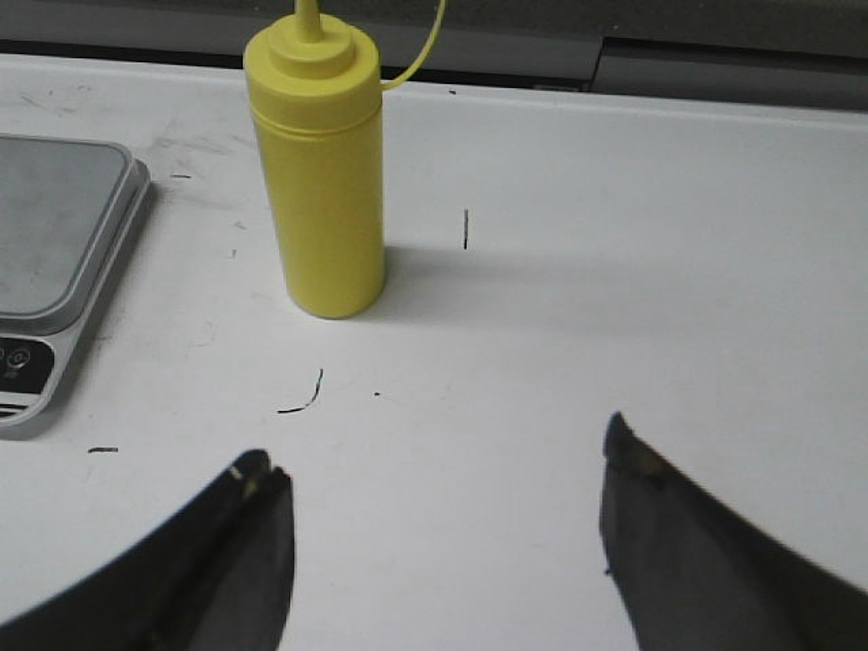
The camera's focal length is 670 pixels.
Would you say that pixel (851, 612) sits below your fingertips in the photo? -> Yes.
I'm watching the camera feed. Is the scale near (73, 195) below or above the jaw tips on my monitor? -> Above.
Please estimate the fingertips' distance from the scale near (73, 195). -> About 385 millimetres.
